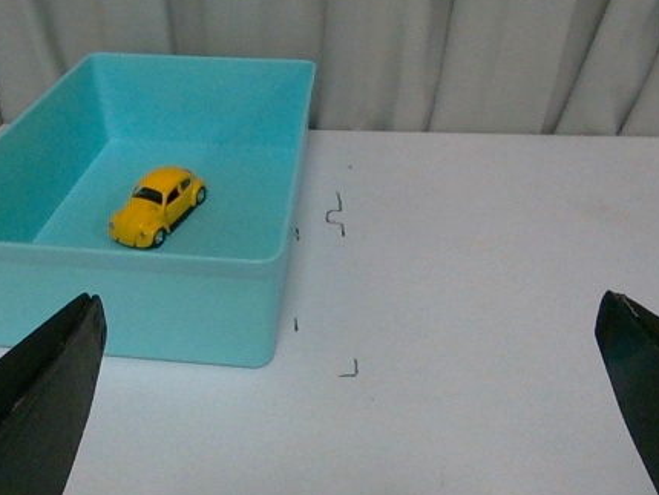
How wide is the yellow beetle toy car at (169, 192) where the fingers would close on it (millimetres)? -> 47 millimetres
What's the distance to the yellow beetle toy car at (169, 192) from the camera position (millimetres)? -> 508 millimetres
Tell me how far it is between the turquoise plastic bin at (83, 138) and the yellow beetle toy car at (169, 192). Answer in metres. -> 0.144 metres
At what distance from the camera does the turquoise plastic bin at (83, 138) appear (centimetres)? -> 59.7 centimetres
